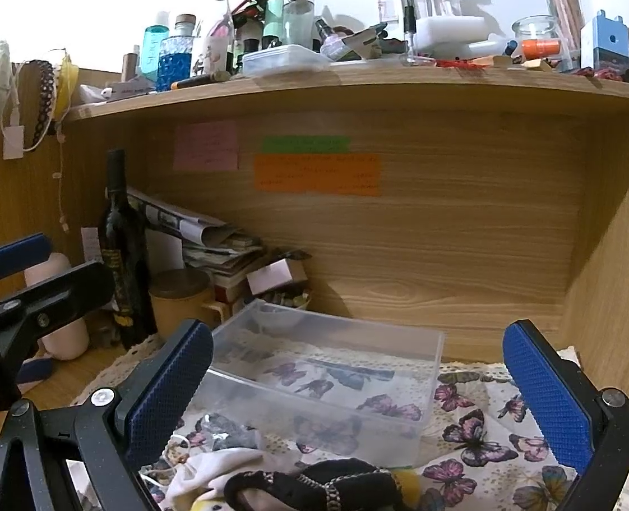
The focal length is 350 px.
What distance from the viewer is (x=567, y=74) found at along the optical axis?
202mm

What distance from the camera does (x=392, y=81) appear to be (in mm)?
257

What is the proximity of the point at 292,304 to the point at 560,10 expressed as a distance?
568mm

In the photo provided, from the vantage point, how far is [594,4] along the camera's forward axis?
11.65 inches

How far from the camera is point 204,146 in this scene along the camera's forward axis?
57.1cm

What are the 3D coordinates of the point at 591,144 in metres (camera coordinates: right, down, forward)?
(0.376, -0.146, 0.344)

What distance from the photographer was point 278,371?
1.432 feet

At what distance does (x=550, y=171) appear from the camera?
1.322 feet

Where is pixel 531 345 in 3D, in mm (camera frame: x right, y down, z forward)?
(63, 28, 86)

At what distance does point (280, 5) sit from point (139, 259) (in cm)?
39.7

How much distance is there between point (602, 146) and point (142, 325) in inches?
26.44

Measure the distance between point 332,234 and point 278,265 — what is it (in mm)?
99

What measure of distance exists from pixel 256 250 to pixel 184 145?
244 mm

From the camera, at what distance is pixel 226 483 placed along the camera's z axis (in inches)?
8.23

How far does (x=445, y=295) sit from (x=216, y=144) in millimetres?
457

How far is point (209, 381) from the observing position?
0.33m

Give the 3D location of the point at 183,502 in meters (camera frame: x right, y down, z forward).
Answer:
(-0.113, 0.201, 0.214)

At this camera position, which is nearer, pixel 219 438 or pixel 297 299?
pixel 219 438

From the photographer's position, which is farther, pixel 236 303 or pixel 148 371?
pixel 236 303

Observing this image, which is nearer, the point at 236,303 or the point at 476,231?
the point at 476,231

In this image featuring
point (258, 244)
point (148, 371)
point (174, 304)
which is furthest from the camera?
point (258, 244)

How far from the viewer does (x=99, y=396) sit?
7.1 cm

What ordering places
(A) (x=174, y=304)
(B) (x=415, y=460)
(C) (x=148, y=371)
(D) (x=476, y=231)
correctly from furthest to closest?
1. (D) (x=476, y=231)
2. (A) (x=174, y=304)
3. (B) (x=415, y=460)
4. (C) (x=148, y=371)
